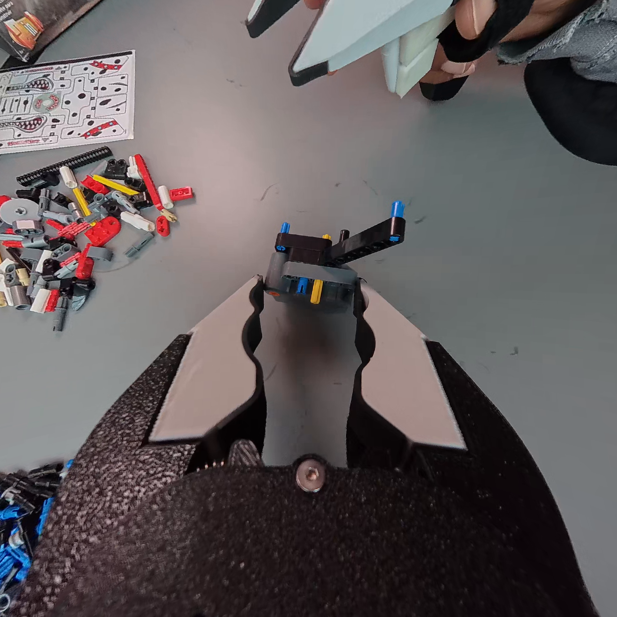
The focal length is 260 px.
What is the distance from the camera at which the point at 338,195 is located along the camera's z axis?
194mm

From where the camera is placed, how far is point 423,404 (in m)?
0.07

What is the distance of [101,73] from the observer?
9.37 inches

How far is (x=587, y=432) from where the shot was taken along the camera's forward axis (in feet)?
0.48

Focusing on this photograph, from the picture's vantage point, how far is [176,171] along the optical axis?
8.13 inches

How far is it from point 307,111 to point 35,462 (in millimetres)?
310

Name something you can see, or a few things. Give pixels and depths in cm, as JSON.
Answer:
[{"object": "small lego assembly", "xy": [313, 277], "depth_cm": 13.7}]

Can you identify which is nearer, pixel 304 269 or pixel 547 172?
pixel 304 269

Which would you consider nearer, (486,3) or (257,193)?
(486,3)

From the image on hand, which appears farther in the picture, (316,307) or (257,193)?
(257,193)

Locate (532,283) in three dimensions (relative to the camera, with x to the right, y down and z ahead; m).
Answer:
(0.146, -0.016, 0.169)

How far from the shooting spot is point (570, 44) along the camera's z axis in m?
0.17

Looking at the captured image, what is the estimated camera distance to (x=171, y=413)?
0.07m

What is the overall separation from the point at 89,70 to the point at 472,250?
368 millimetres

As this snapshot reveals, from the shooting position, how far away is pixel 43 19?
235mm

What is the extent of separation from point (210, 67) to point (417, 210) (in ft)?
0.74

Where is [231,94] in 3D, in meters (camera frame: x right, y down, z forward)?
(-0.067, -0.186, 0.225)

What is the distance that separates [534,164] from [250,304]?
0.23 m
